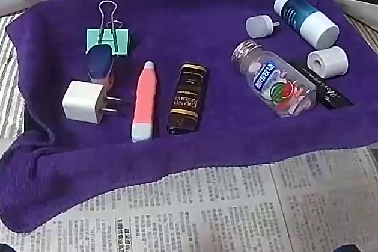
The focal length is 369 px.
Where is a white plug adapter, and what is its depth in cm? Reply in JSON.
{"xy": [85, 101], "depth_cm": 28.4}
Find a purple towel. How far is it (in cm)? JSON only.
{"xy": [210, 140], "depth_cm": 25.9}
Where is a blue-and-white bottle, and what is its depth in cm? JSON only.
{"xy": [306, 18], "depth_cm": 35.7}
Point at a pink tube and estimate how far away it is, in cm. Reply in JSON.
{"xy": [145, 102], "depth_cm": 30.3}
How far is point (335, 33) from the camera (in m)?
0.354
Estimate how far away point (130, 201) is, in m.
0.267
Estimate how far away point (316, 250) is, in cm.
24.6
